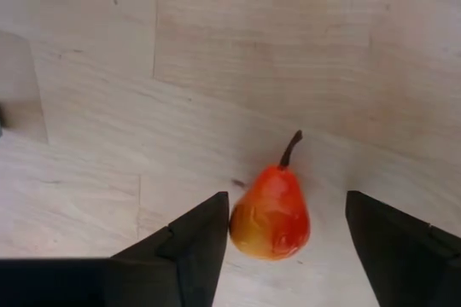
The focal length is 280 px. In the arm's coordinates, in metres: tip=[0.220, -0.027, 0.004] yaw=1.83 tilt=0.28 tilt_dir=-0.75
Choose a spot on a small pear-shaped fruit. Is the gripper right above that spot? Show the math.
Small pear-shaped fruit: pixel (269, 218)
Going straight down, the gripper lands at: (287, 203)
Gap right in the picture ~ -0.005 m
Gap up in the picture ~ 0.000 m
Picture right, in the arm's axes = (cos(yaw), sin(yaw)) = (cos(1.83), sin(1.83)) = (-0.256, 0.967)
Picture up, in the arm's axes = (-sin(yaw), cos(yaw)) = (-0.967, -0.256)
Move = gap right * picture right + gap up * picture up = -0.005 * (-0.256, 0.967) + 0.000 * (-0.967, -0.256) = (0.001, -0.005) m
Goal = tip + move = (0.220, -0.027) + (0.001, -0.005) = (0.221, -0.032) m
Distance to move = sqrt(0.001**2 + (-0.005)**2) = 0.005 m
Lined up (within 0.02 m)? 0.005 < 0.02, so yes
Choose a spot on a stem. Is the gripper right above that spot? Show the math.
Stem: pixel (284, 163)
Going straight down, the gripper lands at: (287, 203)
Gap right in the picture ~ -0.003 m
Gap up in the picture ~ 0.011 m
Picture right, in the arm's axes = (cos(yaw), sin(yaw)) = (cos(1.83), sin(1.83)) = (-0.256, 0.967)
Picture up, in the arm's axes = (-sin(yaw), cos(yaw)) = (-0.967, -0.256)
Move = gap right * picture right + gap up * picture up = -0.003 * (-0.256, 0.967) + 0.011 * (-0.967, -0.256) = (-0.010, -0.006) m
Goal = tip + move = (0.220, -0.027) + (-0.010, -0.006) = (0.210, -0.033) m
Distance to move = sqrt((-0.010)**2 + (-0.006)**2) = 0.012 m
Lined up (within 0.02 m)? 0.012 < 0.02, so yes
